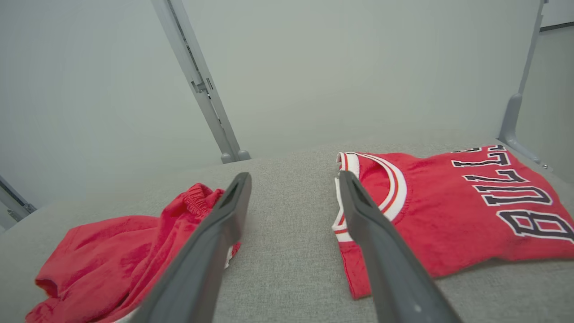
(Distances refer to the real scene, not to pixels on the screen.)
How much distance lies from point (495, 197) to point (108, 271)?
15.54 inches

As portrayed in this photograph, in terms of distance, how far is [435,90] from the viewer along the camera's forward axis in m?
0.691

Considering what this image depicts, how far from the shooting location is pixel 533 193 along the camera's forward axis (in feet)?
0.675

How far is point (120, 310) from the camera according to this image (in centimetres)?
19.8

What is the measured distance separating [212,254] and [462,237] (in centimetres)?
21.9

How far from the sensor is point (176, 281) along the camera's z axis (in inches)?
2.29

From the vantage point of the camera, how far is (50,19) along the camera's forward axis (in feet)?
1.960

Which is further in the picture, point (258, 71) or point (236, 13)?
point (258, 71)

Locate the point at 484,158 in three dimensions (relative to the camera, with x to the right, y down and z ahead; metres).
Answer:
(0.243, -0.002, 0.264)

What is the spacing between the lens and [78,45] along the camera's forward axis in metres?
0.638

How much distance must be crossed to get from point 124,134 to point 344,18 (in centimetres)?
83.0

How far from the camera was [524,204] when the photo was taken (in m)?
0.198

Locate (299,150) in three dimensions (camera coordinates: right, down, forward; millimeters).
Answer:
(26, -19, 452)

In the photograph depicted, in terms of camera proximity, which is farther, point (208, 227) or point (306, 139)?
point (306, 139)

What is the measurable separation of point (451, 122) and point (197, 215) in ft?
2.796

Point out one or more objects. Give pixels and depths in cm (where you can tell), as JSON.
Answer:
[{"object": "garment", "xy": [112, 250]}, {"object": "jersey", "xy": [448, 216], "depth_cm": 20.6}]

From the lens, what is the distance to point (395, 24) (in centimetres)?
59.7
